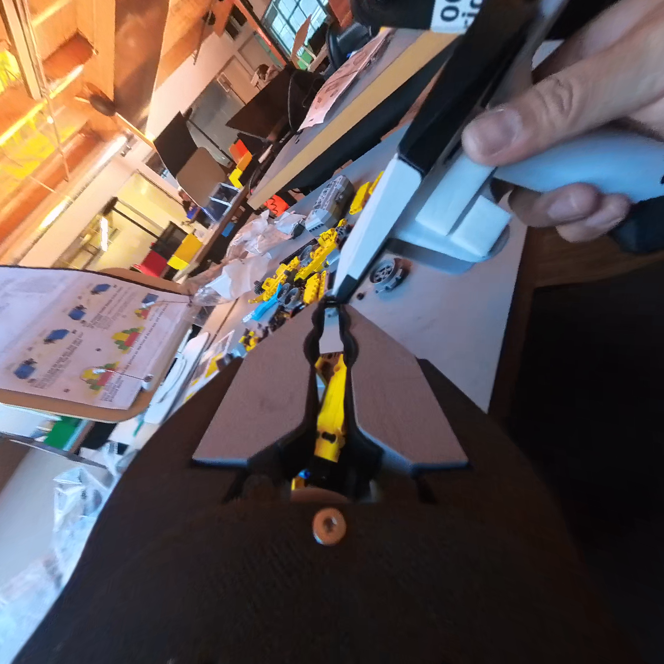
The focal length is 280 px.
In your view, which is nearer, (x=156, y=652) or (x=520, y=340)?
(x=156, y=652)

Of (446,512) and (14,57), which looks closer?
(446,512)

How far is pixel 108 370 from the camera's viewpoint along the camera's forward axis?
505 mm

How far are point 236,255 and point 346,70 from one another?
43.8 cm

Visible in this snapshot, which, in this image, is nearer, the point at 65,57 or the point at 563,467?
the point at 563,467

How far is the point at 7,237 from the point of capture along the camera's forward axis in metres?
4.659

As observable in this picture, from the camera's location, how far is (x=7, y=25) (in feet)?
9.143

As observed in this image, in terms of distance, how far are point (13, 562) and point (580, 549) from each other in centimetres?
69.5

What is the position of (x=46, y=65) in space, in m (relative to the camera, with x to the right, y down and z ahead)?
(-4.045, -3.785, 3.952)

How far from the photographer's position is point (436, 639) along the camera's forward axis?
38mm

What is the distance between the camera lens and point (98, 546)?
0.166ft

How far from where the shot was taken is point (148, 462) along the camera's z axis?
64mm

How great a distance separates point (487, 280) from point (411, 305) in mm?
60

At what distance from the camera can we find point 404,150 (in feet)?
0.351

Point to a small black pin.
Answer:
(329, 303)

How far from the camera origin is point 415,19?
149 millimetres

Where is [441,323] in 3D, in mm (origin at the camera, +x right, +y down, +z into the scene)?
(79, -6, 203)

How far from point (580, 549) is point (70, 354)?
71.0 cm
